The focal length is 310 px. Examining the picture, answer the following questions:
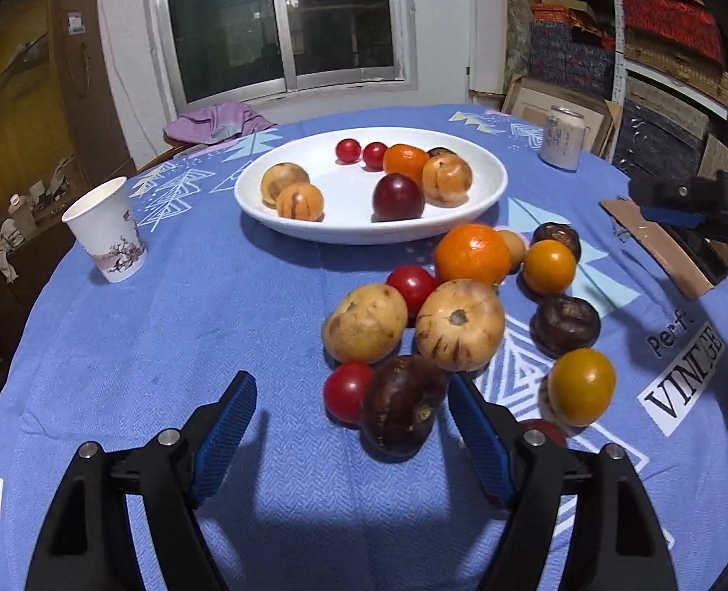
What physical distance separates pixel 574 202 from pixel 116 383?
0.46 m

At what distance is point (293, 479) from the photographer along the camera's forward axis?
114 millimetres

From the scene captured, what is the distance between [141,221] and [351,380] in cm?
35.9

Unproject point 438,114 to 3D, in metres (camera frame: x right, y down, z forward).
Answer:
(0.155, -0.371, 0.539)

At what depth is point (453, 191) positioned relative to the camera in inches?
9.25

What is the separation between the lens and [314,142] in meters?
0.34

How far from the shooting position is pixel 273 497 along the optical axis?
0.351 ft

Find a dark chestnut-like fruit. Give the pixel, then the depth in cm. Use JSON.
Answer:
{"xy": [400, 405], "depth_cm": 10.5}

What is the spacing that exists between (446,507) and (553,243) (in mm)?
164

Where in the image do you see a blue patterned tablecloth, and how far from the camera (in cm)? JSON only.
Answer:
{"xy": [156, 347], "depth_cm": 16.6}

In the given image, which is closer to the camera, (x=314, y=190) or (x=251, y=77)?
(x=314, y=190)

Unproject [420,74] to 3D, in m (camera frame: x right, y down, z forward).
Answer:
(0.280, -1.057, 1.175)

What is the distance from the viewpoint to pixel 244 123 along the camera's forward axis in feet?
2.89

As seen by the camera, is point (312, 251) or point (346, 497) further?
point (312, 251)

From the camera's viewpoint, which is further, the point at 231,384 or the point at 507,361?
the point at 507,361

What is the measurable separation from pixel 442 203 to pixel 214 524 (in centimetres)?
26.9

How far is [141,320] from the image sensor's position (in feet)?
0.60

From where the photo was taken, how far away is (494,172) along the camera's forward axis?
255mm

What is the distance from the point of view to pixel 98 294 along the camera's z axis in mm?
207
